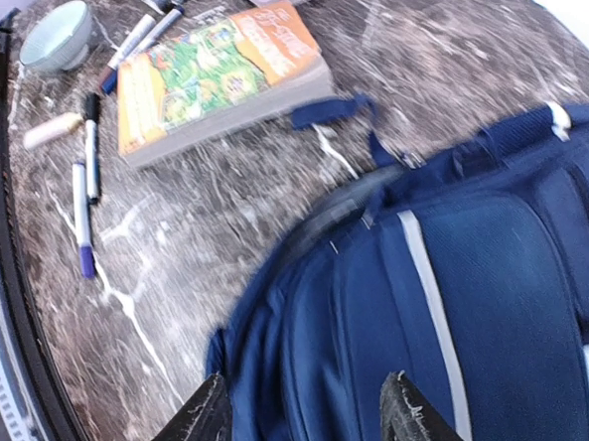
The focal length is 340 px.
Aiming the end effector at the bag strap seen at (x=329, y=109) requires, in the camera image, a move up.
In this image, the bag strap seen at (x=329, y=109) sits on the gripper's right.
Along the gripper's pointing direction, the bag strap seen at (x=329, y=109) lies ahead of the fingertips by 23.6 cm.
